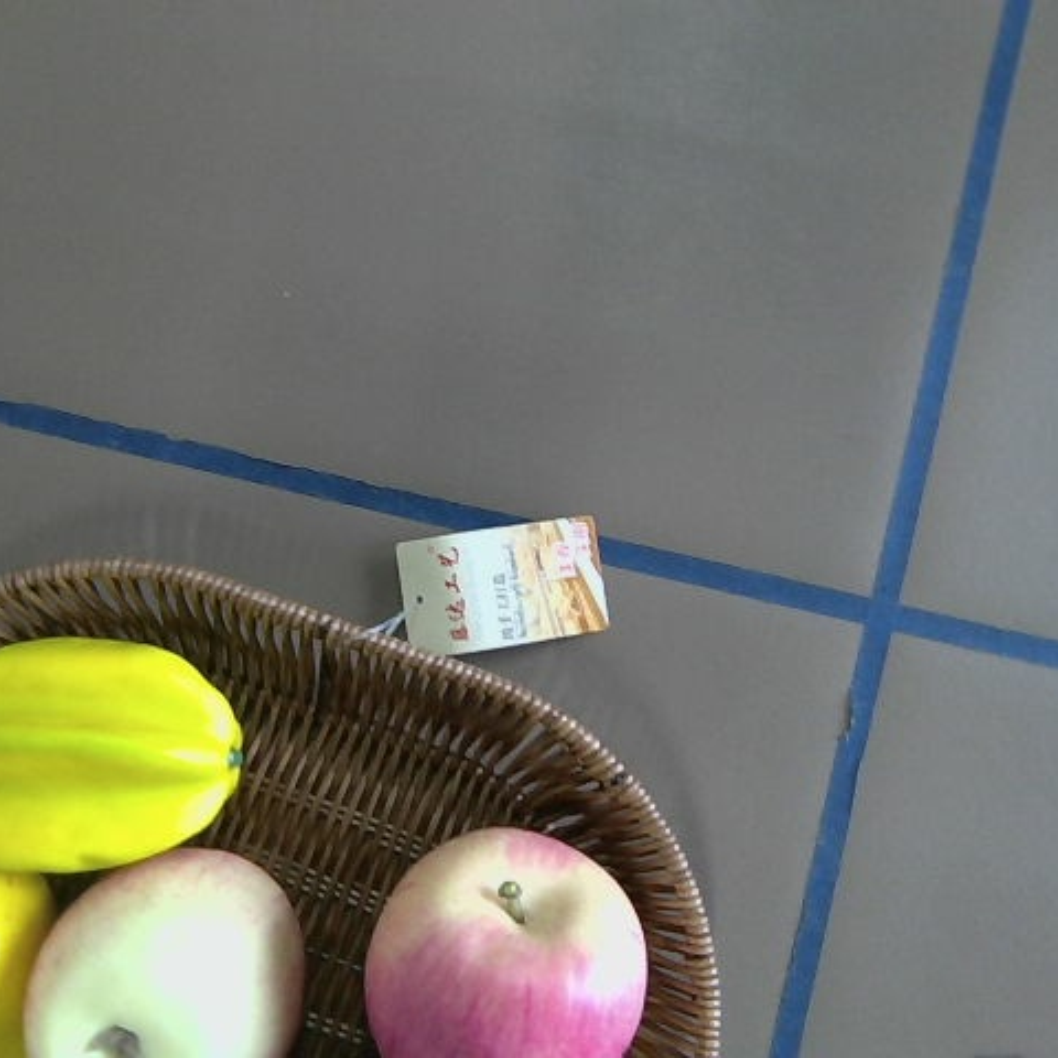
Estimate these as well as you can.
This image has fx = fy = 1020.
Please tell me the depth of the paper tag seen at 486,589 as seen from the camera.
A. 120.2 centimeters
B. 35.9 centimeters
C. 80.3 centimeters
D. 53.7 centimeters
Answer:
B. 35.9 centimeters
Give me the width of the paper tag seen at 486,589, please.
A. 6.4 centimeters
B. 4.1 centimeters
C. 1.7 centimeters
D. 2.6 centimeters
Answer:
B. 4.1 centimeters
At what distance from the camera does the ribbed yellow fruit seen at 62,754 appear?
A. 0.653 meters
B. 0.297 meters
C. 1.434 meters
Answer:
B. 0.297 meters
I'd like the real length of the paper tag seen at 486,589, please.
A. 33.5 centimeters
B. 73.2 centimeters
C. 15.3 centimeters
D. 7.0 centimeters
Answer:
D. 7.0 centimeters
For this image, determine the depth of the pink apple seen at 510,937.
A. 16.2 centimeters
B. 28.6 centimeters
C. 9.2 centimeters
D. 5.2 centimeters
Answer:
B. 28.6 centimeters
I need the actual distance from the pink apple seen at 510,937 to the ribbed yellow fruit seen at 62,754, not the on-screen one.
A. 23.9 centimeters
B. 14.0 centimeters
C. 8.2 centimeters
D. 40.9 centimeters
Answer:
B. 14.0 centimeters
